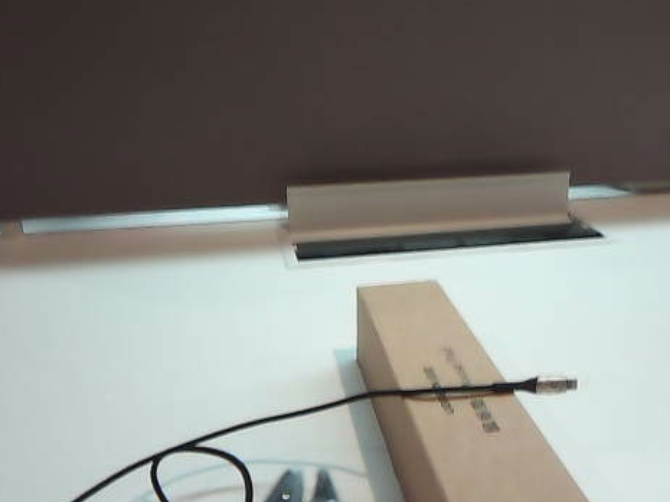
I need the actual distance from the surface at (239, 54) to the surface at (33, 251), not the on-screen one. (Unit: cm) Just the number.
31.4

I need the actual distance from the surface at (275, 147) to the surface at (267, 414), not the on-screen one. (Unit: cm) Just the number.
39.5

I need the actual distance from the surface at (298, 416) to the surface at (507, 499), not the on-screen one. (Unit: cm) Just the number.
19.6

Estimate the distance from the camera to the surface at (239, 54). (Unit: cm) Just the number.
72.7

